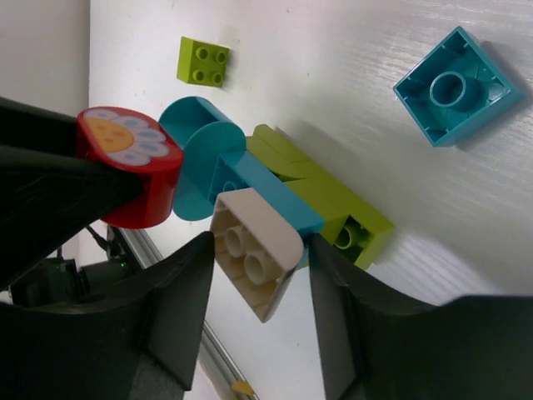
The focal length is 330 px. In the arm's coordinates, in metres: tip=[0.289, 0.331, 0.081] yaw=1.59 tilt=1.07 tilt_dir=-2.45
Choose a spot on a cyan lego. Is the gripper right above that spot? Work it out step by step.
Cyan lego: pixel (455, 91)
Where the gripper would land: (261, 239)
Gap right in the picture ≈ 0.060 m
Gap up in the picture ≈ 0.064 m
Picture right, in the arm's axes = (cos(yaw), sin(yaw)) = (cos(1.59), sin(1.59)) = (-0.019, 1.000)
Picture up, in the arm's axes = (-sin(yaw), cos(yaw)) = (-1.000, -0.019)
Move = gap right × picture right + gap up × picture up = 0.060 × (-0.019, 1.000) + 0.064 × (-1.000, -0.019) = (-0.065, 0.059) m
Goal = tip + move = (0.289, 0.331) + (-0.065, 0.059) = (0.224, 0.390) m
Distance to move = √((-0.065)² + 0.059²) = 0.088 m
Lined up (within 0.02 m)? 0.088 ≥ 0.02, so no
